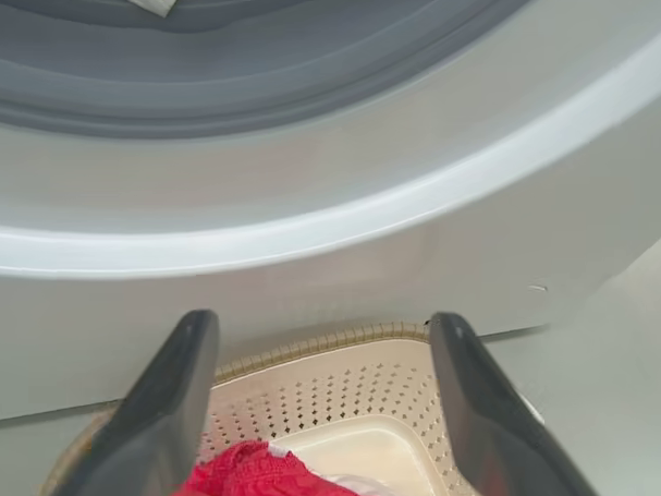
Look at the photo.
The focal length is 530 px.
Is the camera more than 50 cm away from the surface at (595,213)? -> No.
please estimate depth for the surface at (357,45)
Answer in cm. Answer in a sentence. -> The surface at (357,45) appears at a camera distance of 19.2 cm.
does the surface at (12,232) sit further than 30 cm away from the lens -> No.
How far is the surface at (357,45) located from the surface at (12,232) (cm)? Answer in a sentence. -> The estimated distance from the surface at (12,232) to the surface at (357,45) is 16.8 cm.
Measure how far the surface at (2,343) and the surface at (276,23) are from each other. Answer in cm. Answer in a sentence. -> The real-world distance between the surface at (2,343) and the surface at (276,23) is approximately 22.4 cm.
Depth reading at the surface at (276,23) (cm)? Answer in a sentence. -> The surface at (276,23) is at a depth of 20.7 cm.
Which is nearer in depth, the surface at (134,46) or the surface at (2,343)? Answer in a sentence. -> Comparing the surface at (134,46) and the surface at (2,343), the smaller distance from the camera belongs to the surface at (134,46).
